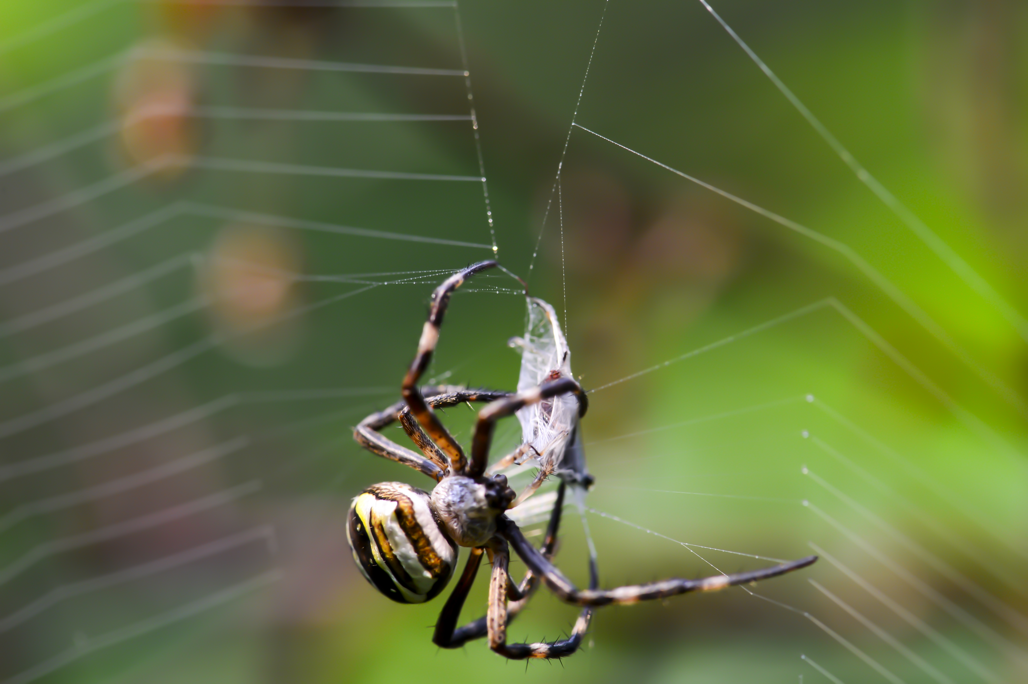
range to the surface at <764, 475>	74 mm
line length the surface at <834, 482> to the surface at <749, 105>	40 mm
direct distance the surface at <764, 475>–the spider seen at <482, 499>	31 mm
